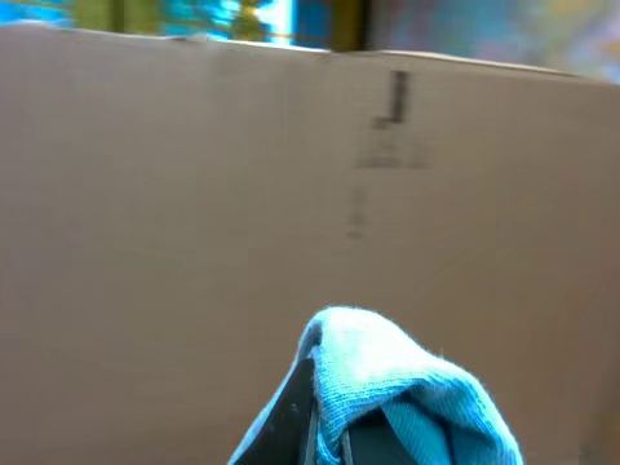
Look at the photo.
Prompt: Report the depth difference of point (558, 301) with respect to point (211, 233). A rough figure will do.
Response: Roughly 23 centimetres.

Prompt: Please tell me the depth of point (150, 202) as seen from the camera. A rough figure will do.
Response: Roughly 48 centimetres.

Prompt: Which one is closer up, point (187, 63) or point (504, 72)?
Response: Point (187, 63).

Prompt: I'd like to know which is nearer the camera: point (465, 178) or point (299, 105).
Response: Point (299, 105).

Prompt: Any idea how far point (187, 63) is from point (504, 72)? A rough figure will do.
Response: Roughly 41 centimetres.

